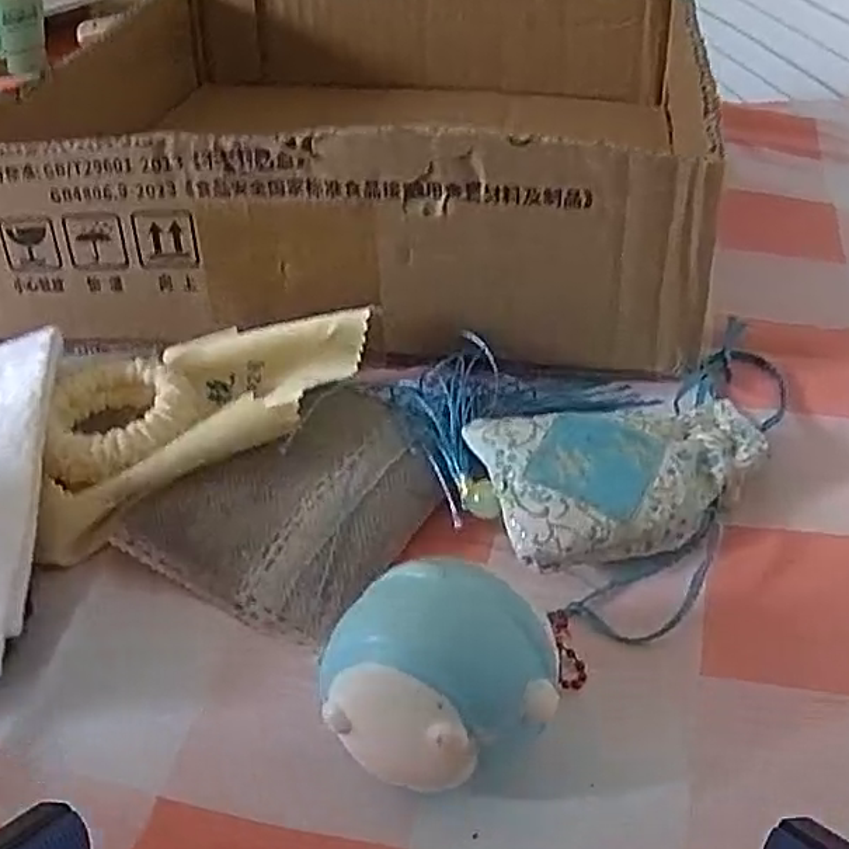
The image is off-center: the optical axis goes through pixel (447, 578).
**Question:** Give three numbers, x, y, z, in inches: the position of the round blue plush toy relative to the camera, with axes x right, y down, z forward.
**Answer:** 0.1, 0.6, 7.6

